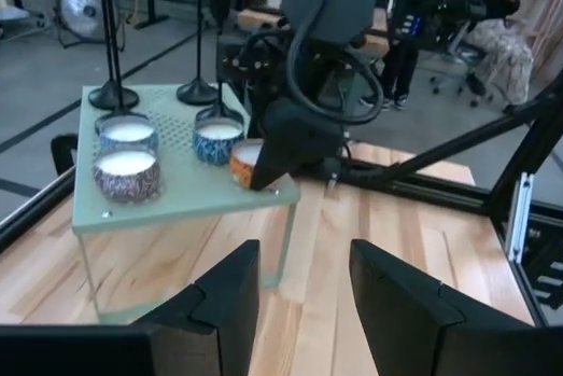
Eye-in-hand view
Can you work out the 3D position of the patterned cup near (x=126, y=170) relative to the camera? Please use x right, y forward, z up and give the numbers in cm.
(-14.1, 32.9, 2.5)
Please state where the blue-patterned tealight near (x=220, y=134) is relative to the camera as three numbers (x, y, z) in cm, using axes x right, y forward, z up.
(-6.4, 40.5, 7.3)
